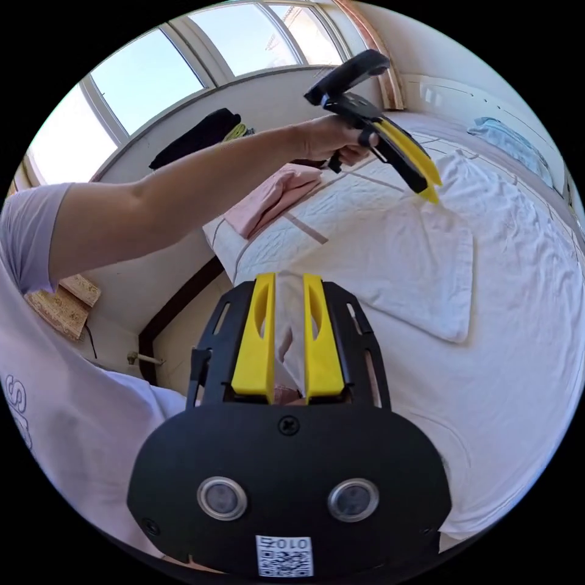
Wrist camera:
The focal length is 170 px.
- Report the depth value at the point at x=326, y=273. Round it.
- I'd say 23 cm.
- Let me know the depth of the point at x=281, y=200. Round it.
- About 32 cm from the camera.
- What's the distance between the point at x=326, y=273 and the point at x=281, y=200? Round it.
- Roughly 20 cm in a straight line.
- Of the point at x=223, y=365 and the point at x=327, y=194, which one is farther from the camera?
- The point at x=327, y=194 is further.
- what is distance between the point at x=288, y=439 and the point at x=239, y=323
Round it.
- Close to 6 cm.
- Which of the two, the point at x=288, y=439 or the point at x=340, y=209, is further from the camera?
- My answer is the point at x=340, y=209.
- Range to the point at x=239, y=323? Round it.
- That's 8 cm.
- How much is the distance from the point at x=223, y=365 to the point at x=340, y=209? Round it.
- I'd say 30 cm.
